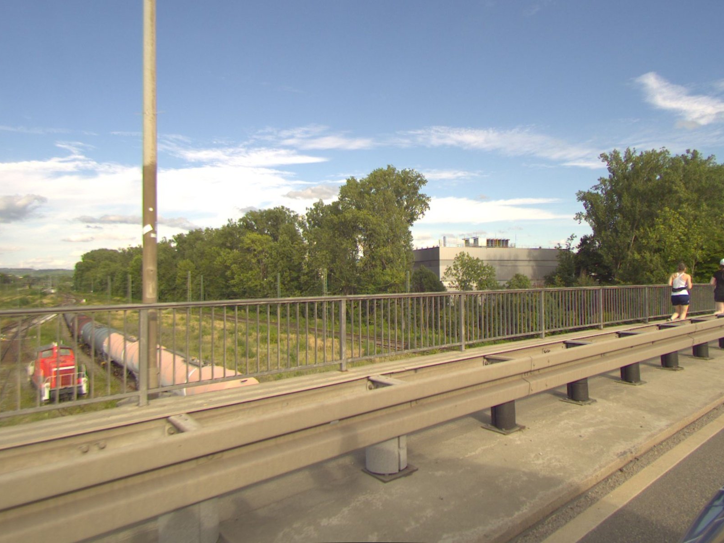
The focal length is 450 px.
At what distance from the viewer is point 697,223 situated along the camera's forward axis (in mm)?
59223

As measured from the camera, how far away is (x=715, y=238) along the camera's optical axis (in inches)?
2301

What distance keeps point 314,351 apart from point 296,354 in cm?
631

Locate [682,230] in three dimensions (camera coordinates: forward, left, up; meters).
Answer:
(57.60, -41.90, 5.11)

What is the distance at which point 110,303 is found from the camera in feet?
14.3

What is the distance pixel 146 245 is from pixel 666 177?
93816 mm

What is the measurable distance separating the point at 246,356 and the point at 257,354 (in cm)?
168

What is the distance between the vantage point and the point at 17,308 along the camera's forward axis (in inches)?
154

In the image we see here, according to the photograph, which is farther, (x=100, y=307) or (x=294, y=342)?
(x=294, y=342)

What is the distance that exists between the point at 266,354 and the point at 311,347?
21.3 ft

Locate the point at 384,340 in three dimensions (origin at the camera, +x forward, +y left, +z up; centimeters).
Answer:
(7052, -357, -1048)

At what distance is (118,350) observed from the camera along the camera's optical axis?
44.8 meters

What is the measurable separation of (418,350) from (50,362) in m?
38.4

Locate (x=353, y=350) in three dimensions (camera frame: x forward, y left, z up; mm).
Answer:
(53273, 965, -9047)

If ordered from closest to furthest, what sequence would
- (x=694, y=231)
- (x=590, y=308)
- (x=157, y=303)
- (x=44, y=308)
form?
(x=44, y=308) < (x=157, y=303) < (x=590, y=308) < (x=694, y=231)

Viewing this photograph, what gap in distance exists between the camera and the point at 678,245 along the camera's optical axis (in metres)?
58.2

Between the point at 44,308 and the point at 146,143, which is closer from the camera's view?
the point at 44,308

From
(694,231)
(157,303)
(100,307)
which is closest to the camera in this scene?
(100,307)

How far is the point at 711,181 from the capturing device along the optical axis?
3006 inches

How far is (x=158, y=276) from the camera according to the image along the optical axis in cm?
487

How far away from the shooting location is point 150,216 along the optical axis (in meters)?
4.86

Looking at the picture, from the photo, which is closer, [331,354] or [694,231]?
[331,354]

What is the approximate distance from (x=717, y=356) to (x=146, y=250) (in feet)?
27.3
